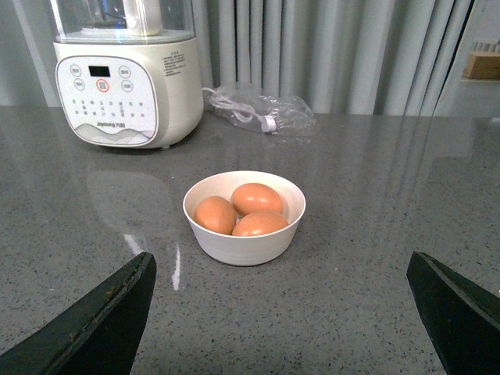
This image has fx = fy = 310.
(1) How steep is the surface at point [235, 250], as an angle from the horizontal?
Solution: 74 deg
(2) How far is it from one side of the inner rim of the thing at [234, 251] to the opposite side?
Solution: 4.3 inches
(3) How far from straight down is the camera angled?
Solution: 60 deg
